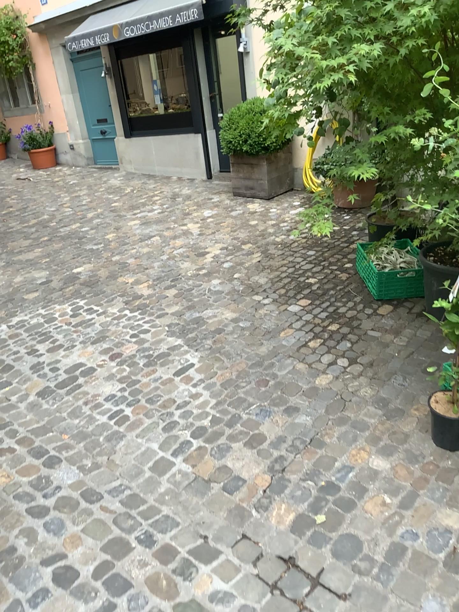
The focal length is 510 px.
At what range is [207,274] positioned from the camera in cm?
427

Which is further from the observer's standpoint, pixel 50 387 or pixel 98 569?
pixel 50 387

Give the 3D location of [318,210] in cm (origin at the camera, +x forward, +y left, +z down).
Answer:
(213, -37, -37)

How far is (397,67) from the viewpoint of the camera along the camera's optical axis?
85.2 inches

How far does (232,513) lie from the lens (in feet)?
6.51

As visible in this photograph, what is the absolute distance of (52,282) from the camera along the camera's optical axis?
4.45 metres

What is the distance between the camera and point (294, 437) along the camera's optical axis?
7.69 feet

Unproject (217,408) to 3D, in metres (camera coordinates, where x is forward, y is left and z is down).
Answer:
(2.59, 0.06, 0.56)

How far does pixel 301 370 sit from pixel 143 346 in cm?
103

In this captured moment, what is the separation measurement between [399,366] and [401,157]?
1.10 m

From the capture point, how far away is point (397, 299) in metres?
3.48

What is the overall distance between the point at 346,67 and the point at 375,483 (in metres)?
1.61

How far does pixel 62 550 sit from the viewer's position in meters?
1.86

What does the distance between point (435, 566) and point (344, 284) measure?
93.3 inches

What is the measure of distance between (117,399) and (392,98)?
6.68 feet

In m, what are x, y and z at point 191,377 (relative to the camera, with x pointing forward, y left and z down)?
(2.87, 0.21, 0.44)

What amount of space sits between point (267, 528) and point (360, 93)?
75.7 inches

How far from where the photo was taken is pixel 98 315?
3.73 m

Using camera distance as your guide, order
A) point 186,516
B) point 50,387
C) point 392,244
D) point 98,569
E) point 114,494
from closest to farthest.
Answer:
point 98,569, point 186,516, point 114,494, point 50,387, point 392,244

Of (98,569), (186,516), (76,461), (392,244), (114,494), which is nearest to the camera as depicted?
(98,569)

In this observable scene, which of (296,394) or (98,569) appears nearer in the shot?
(98,569)

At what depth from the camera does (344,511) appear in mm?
1942

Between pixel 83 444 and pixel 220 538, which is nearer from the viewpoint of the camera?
pixel 220 538
